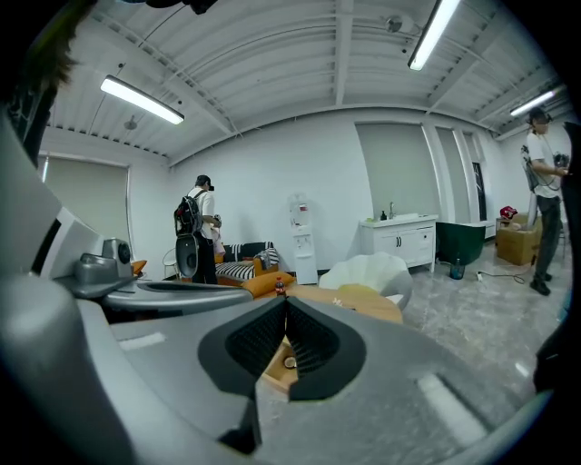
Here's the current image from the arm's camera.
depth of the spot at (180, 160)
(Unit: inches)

94.8 in

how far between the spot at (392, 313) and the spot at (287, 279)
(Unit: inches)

27.1 in

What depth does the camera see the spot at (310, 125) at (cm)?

192.4 cm

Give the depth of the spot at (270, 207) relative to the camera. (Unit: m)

2.179 m

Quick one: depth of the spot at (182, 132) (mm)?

1832 mm

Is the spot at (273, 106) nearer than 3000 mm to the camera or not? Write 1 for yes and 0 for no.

1

